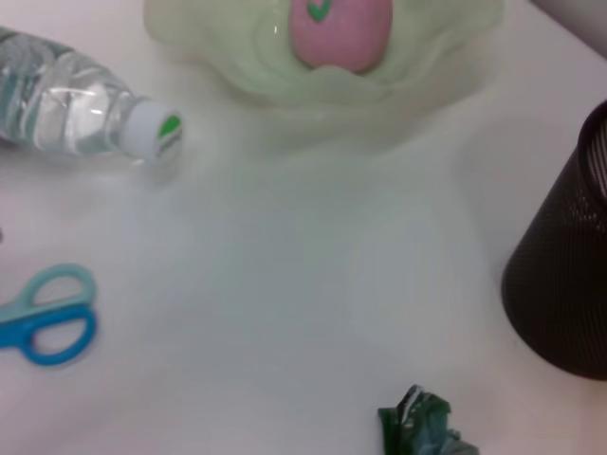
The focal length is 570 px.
Tell me the distance from the viewpoint to point (338, 163). Report lengths in inches. Reply in plain English.
Looking through the camera, point (338, 163) is about 13.1 inches away.
How far does point (155, 206) lie from the point of view of this shot (inches)? Reply in plain English.
The distance from the camera to point (155, 206) is 12.5 inches.
Work out how far point (288, 113) is from the camera's viewpoint. Report lengths in inches. Reply in plain English.
The z-distance from the camera to point (288, 113) is 13.9 inches.
Checking: how far is point (419, 87) from my camera right now (inches)? Reply in plain English.
Measured from the camera, point (419, 87) is 14.4 inches away.
